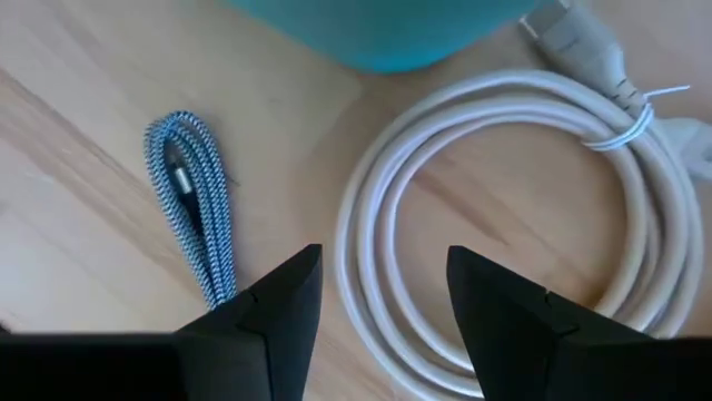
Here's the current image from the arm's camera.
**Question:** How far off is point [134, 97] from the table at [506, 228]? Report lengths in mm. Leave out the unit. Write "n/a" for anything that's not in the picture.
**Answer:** 164

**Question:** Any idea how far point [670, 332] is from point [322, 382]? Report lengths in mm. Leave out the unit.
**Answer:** 143

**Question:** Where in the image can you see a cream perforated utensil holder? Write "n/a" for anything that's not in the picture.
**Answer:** n/a

